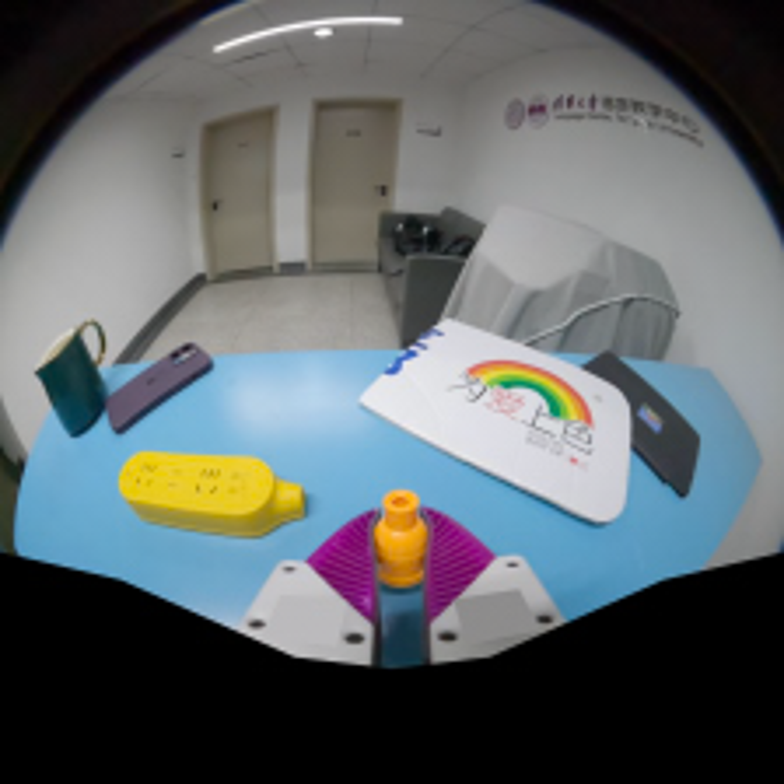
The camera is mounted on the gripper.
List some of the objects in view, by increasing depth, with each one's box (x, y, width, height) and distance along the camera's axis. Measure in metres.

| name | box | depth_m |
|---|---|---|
| yellow power strip | [119, 452, 185, 84] | 0.181 |
| white rainbow board | [360, 318, 270, 207] | 0.290 |
| purple smartphone | [105, 343, 109, 91] | 0.323 |
| gray fabric cover | [444, 242, 235, 118] | 0.808 |
| gray sofa | [378, 206, 105, 140] | 1.533 |
| black bag | [441, 234, 35, 22] | 1.875 |
| beige door | [203, 112, 73, 161] | 2.215 |
| black bag | [392, 217, 49, 39] | 2.256 |
| beige door | [312, 102, 87, 164] | 2.419 |

